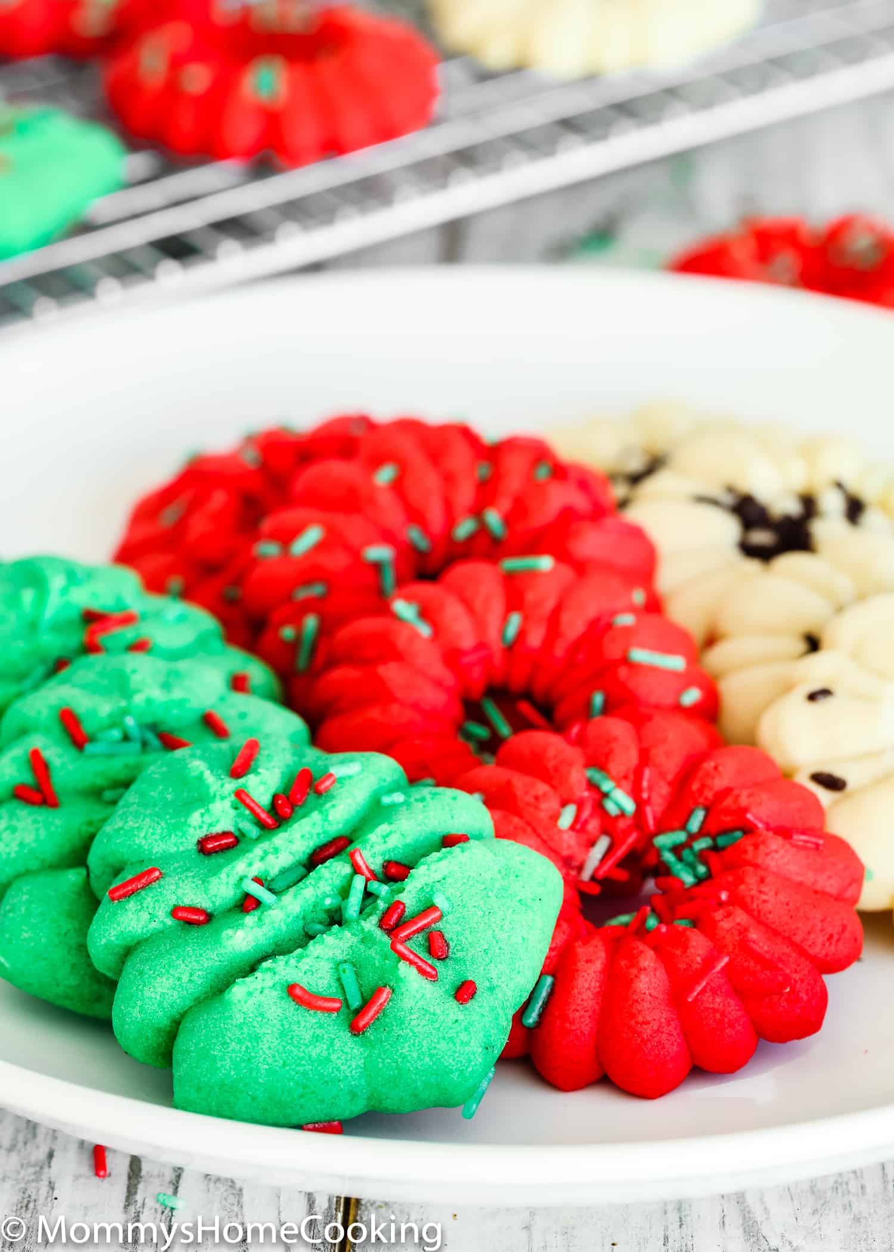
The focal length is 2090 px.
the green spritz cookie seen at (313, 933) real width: 4 centimetres
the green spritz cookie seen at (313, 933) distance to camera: 19 centimetres
